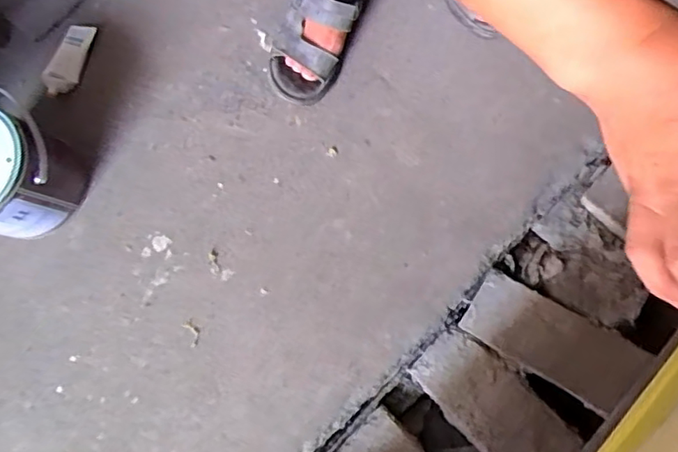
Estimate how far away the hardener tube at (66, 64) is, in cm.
84.1
